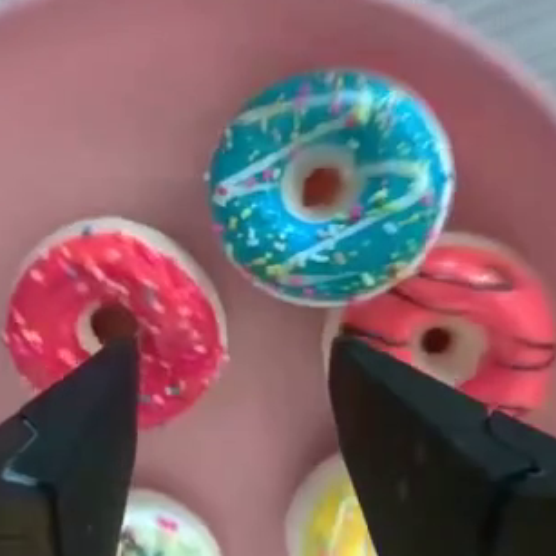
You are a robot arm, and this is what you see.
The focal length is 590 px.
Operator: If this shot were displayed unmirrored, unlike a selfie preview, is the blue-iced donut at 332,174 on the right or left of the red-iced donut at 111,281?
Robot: right
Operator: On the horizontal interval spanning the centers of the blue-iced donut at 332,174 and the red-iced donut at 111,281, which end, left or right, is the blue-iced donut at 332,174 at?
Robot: right
